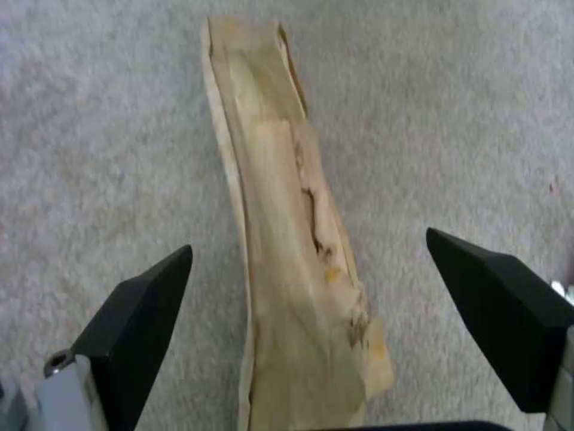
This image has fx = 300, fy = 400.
The photo places the spot at pixel (x=185, y=379) at a depth of 6.0 inches.
Relative to the camera, the spot at pixel (x=441, y=18) sits at a depth of 10.4 inches.
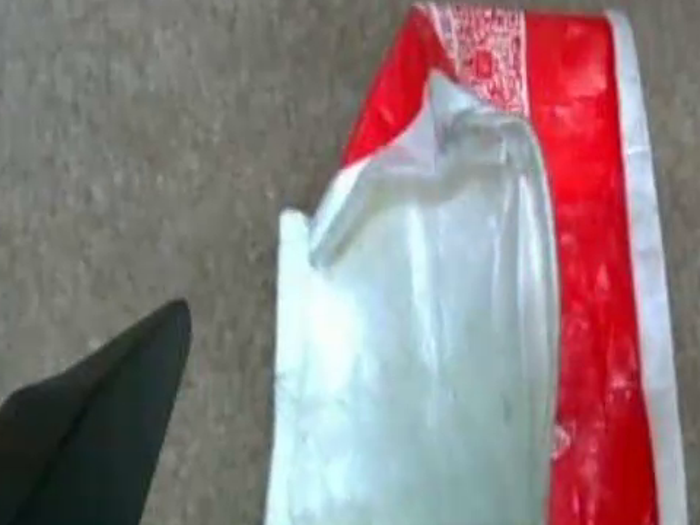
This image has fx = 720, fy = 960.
The photo places the spot at pixel (x=89, y=8) at a depth of 7.8 inches.
Relative to the camera, the spot at pixel (x=693, y=204) sits at a depth of 7.7 inches.
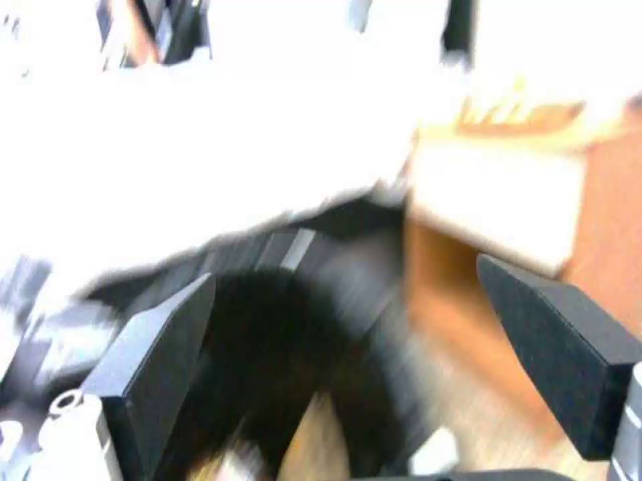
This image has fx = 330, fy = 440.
The photo places the spot at pixel (x=451, y=318) at a depth of 33.3 inches.
Relative to the camera, the spot at pixel (x=36, y=172) sits at a depth of 21.1 inches.
